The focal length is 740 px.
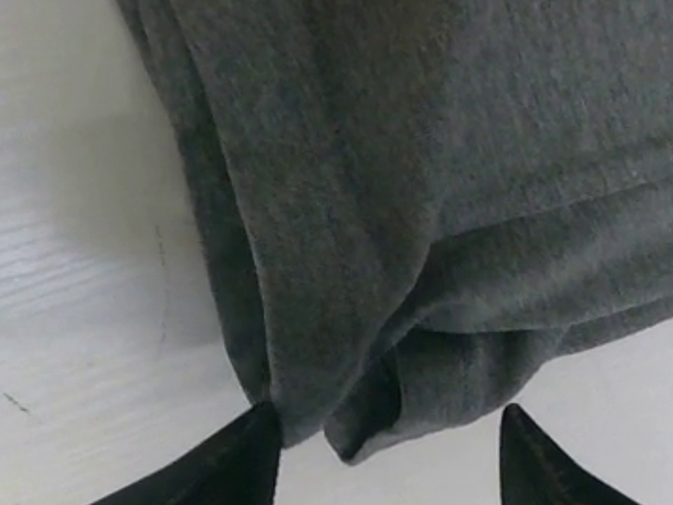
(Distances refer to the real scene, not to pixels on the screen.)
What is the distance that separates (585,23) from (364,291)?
6.4 cm

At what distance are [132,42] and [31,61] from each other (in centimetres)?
1.7

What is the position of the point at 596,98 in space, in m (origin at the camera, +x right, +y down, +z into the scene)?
(0.051, -0.030, 0.144)

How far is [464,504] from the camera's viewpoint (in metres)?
0.236

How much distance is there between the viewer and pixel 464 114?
0.459 feet

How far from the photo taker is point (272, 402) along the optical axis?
0.500ft

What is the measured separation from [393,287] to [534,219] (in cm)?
3.6

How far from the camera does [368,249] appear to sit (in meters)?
0.143

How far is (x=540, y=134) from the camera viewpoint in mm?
146

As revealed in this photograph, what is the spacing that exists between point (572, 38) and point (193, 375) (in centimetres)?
11.1

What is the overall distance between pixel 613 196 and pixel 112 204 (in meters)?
0.103

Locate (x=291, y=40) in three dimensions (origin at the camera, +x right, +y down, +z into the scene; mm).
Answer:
(-7, -36, 131)

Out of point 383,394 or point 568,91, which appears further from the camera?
point 383,394

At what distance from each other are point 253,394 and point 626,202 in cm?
9.3

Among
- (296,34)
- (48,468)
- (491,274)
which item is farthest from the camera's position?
(48,468)

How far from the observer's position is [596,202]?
15.7cm

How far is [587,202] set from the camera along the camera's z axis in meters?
0.157

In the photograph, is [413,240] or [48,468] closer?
[413,240]

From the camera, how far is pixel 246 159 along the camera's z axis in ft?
0.447

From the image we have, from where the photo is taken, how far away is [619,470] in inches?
9.97

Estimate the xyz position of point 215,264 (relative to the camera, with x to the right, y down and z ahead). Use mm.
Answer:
(-24, 3, 156)

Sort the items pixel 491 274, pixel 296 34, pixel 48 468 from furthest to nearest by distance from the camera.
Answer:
1. pixel 48 468
2. pixel 491 274
3. pixel 296 34
